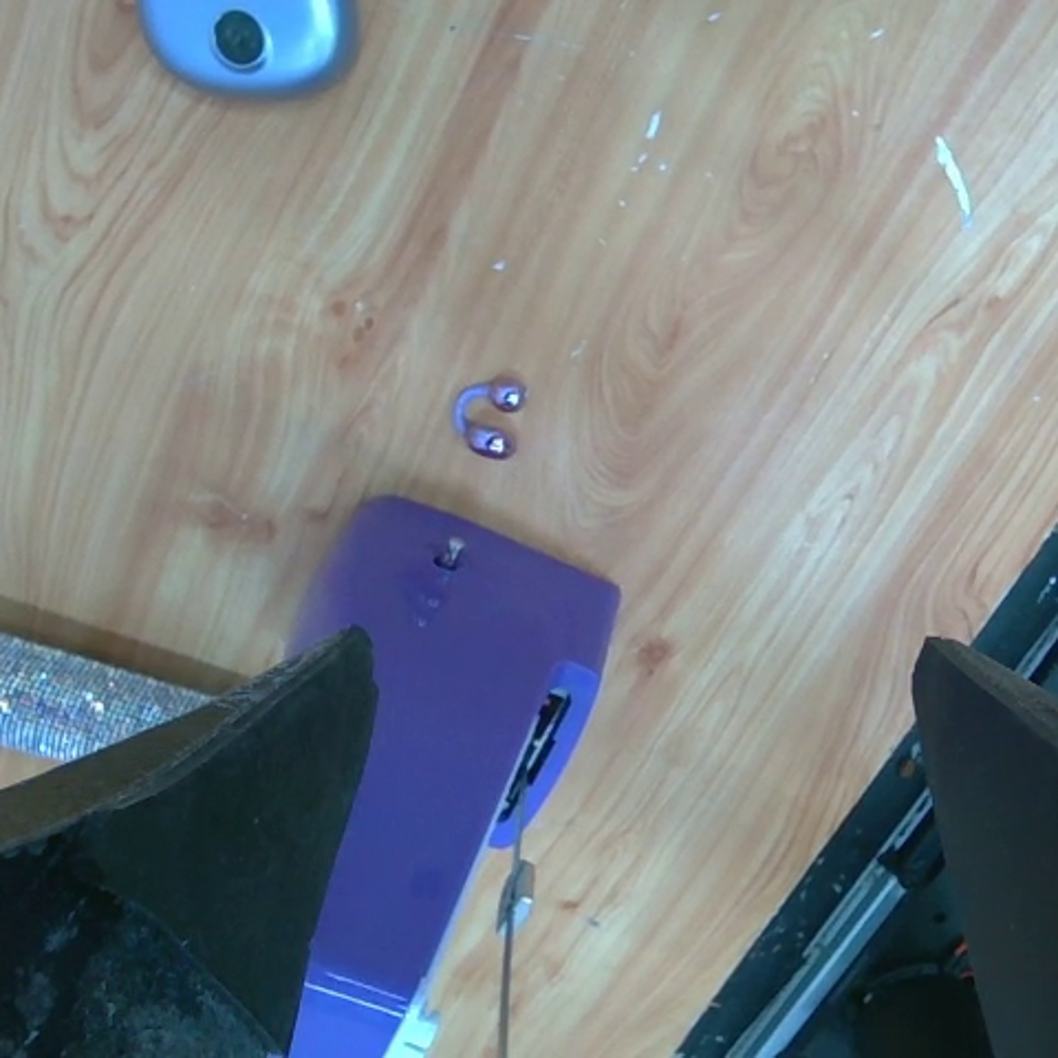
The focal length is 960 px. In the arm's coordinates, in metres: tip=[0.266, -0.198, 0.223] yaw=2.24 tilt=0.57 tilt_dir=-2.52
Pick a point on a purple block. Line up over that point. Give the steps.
Purple block: at (488, 618)
Going straight down, the gripper lands at: (628, 401)
Error right in the picture ≈ -0.046 m
Error up in the picture ≈ -0.062 m
Picture right, in the arm's axes = (cos(yaw), sin(yaw)) = (cos(2.24), sin(2.24)) = (-0.620, 0.784)
Picture up, in the arm's axes = (-sin(yaw), cos(yaw)) = (-0.784, -0.620)
Move = error right · picture right + error up · picture up = -0.046 · (-0.620, 0.784) + (-0.062) · (-0.784, -0.620) = (0.077, 0.002) m
Goal = tip + move = (0.266, -0.198) + (0.077, 0.002) = (0.343, -0.196) m
Distance to move = √(0.077² + 0.002²) = 0.077 m
Already lined up (within 0.02 m)? 0.077 ≥ 0.02, so no
